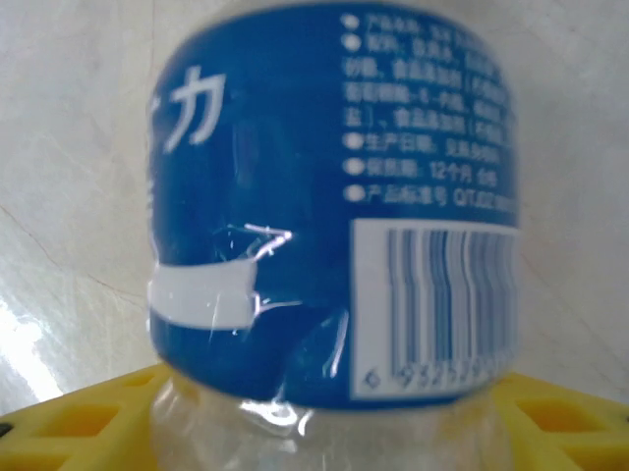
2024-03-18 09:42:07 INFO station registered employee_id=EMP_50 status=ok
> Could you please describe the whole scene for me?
A clear plastic bottle with a blue wrap-around label is seen up close, with white Chinese text and a barcode on the label. Yellow gripper fingers reach in from the lower left and lower right. The background is a pale, greyish surface with faint lines and a bright reflection at the left.
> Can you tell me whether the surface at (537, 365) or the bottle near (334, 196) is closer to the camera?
The bottle near (334, 196).
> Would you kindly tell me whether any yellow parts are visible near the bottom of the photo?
Yes, on both sides.
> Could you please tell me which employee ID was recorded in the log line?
The recorded employee ID is EMP_50.
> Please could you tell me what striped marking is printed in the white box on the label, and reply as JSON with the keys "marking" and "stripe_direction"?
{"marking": "barcode", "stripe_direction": "vertical"}
